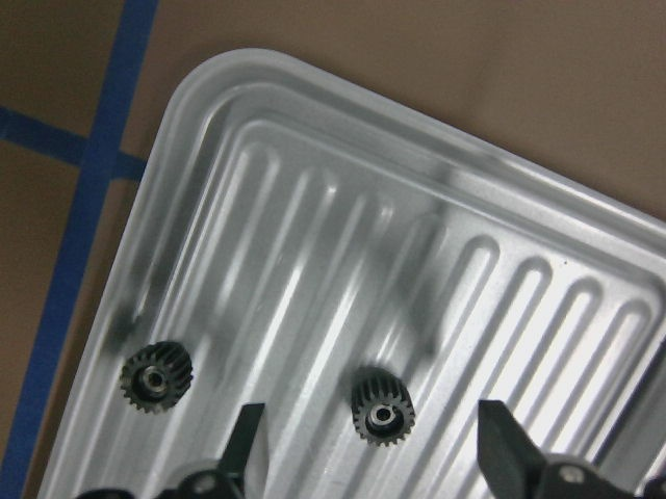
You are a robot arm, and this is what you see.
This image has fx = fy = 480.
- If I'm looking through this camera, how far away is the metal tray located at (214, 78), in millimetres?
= 148
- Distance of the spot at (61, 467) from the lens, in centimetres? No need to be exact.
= 18
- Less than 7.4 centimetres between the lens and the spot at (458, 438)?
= no
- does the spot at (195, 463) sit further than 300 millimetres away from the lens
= no
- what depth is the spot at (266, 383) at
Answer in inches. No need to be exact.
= 7
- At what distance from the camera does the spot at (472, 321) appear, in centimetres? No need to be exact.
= 17
